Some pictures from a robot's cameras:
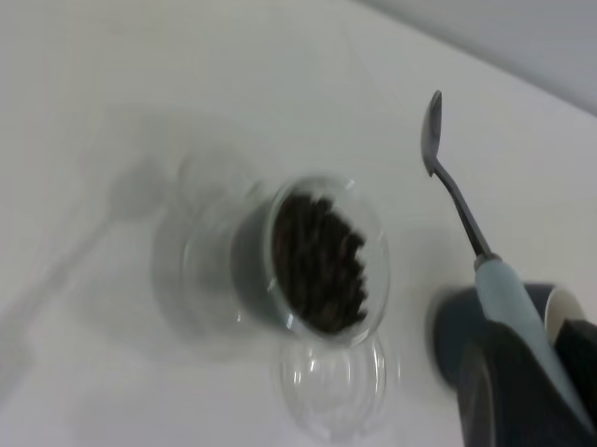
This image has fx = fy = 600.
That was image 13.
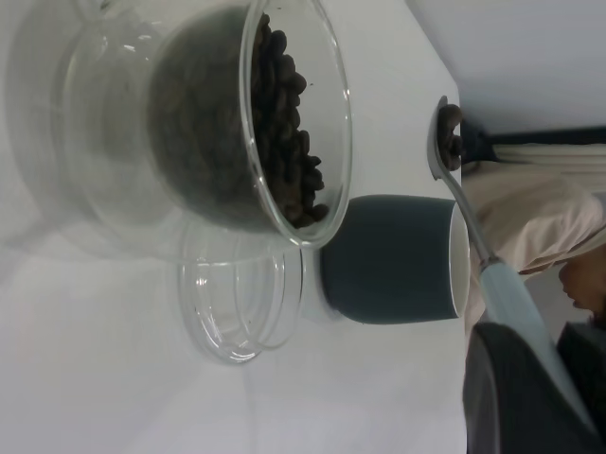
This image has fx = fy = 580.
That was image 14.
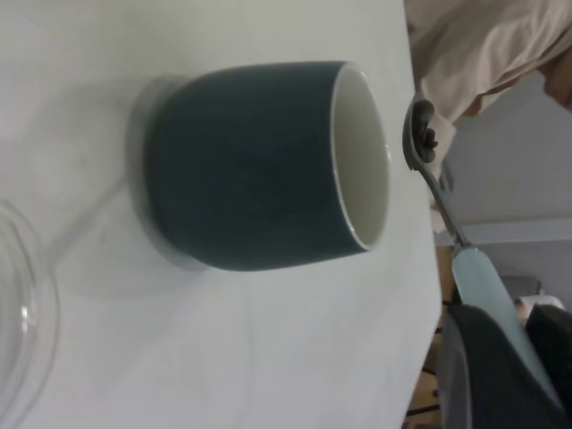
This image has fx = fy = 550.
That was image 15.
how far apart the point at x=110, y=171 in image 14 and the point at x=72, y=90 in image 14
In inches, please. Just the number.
1.3
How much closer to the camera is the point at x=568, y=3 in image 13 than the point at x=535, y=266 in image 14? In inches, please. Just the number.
21.9
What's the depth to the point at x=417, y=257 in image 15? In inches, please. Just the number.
27.5
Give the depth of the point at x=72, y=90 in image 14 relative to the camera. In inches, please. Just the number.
8.1
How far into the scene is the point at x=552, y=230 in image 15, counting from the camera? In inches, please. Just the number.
60.2
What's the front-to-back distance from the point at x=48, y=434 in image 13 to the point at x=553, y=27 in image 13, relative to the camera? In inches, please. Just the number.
13.6
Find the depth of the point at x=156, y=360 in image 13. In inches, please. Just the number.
11.9
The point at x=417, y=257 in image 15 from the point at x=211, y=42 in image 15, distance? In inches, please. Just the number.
18.6
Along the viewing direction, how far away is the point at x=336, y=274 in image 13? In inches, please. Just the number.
12.0
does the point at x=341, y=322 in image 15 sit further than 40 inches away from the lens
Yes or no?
No
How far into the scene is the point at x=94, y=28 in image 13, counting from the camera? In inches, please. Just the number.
12.6
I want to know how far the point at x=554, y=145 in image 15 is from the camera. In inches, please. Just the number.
57.2
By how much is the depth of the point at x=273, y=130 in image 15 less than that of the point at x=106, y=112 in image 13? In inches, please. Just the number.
4.1
